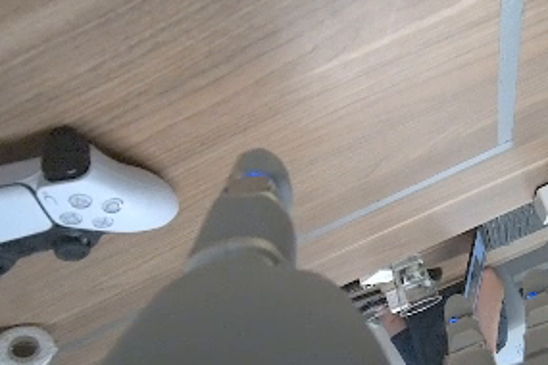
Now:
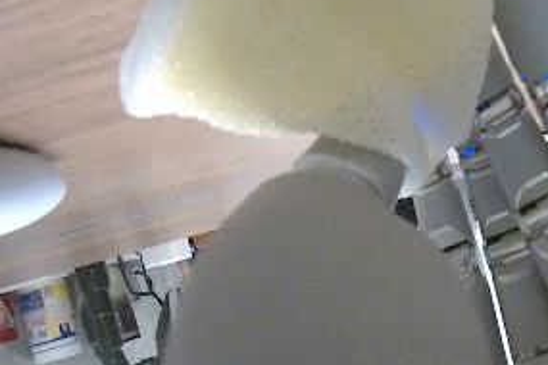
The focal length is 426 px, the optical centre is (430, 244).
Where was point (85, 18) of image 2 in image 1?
[211, 33]
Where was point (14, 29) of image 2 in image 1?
[170, 46]
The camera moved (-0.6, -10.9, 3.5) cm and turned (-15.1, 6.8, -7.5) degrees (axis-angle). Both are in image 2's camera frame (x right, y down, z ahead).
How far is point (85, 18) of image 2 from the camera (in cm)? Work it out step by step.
Match in image 1: (211, 33)
Lens distortion: small, but non-square pixels can throw off triangulation
Depth: about 15.3 cm
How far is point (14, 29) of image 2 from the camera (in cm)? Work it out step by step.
Match in image 1: (170, 46)
Lens distortion: small, but non-square pixels can throw off triangulation
Depth: about 15.0 cm
